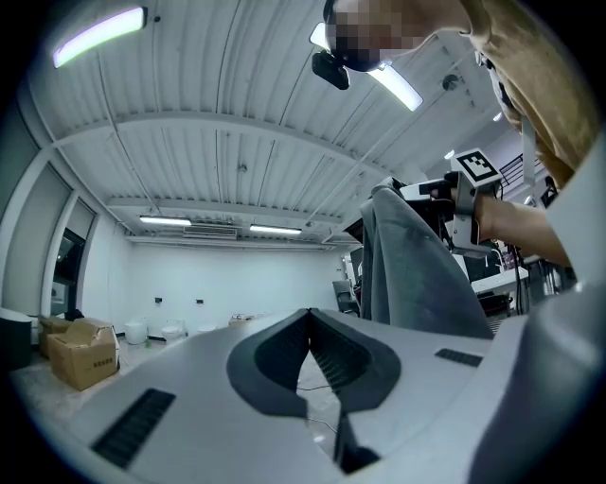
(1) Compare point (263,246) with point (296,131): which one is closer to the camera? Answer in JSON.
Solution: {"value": "point (296,131)"}
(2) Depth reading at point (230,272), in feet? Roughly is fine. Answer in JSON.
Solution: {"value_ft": 11}
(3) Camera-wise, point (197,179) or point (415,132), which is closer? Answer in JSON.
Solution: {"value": "point (415,132)"}
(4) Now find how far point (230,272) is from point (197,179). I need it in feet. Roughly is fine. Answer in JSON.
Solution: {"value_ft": 8}
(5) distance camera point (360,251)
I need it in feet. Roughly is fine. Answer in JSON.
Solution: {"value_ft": 11}
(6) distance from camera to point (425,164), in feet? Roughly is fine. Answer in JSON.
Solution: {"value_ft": 6}
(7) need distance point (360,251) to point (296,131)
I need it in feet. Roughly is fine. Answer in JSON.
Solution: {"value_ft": 9}
